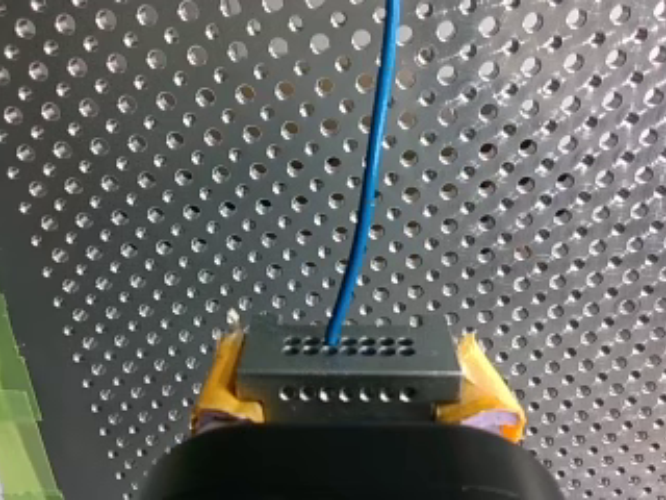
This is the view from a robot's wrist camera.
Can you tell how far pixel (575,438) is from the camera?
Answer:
About 41.0 cm.
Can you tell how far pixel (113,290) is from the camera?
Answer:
About 36.8 cm.
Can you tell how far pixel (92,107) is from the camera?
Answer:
About 32.2 cm.
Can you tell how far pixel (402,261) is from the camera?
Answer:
About 35.4 cm.
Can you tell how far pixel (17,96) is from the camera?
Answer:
About 32.0 cm.
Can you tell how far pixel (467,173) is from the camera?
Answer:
About 33.2 cm.
